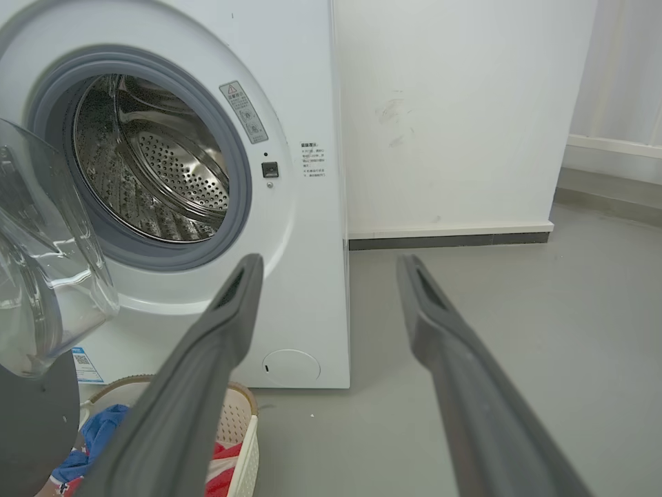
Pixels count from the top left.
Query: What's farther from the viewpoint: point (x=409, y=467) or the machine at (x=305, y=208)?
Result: point (x=409, y=467)
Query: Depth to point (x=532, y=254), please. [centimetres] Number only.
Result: 110.4
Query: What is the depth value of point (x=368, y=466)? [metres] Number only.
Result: 0.587
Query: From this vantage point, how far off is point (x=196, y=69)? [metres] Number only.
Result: 0.419
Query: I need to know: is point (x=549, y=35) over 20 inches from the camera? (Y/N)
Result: Y
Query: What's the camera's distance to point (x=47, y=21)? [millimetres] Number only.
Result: 394
